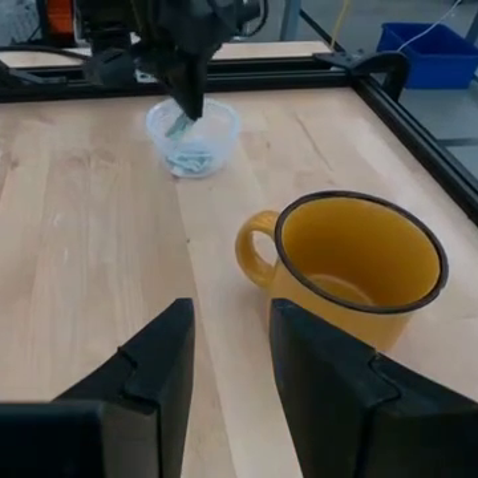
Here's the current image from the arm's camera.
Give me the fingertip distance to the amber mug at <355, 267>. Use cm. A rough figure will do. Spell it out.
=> twenty-seven centimetres
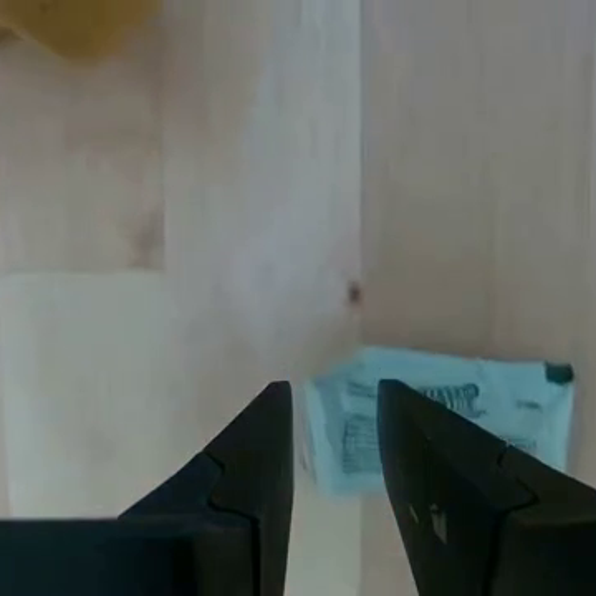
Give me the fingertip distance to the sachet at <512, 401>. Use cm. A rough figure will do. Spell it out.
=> four centimetres
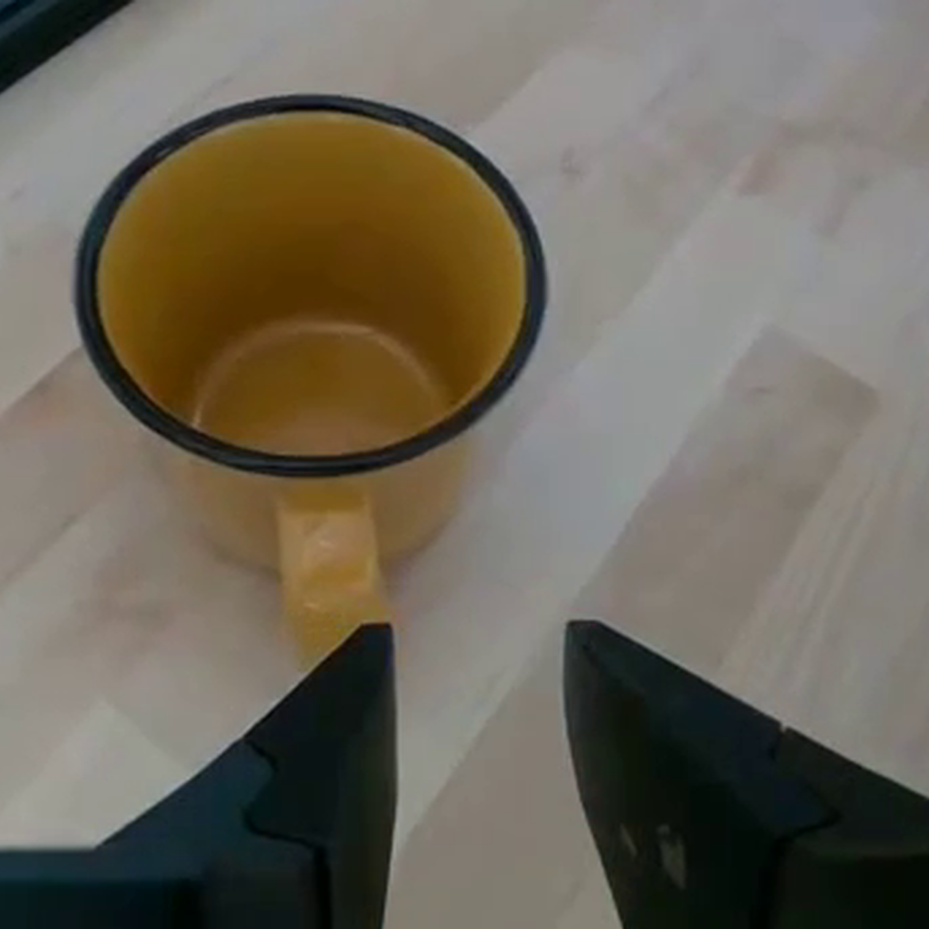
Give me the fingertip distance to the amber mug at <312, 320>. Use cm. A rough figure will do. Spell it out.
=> twenty-one centimetres
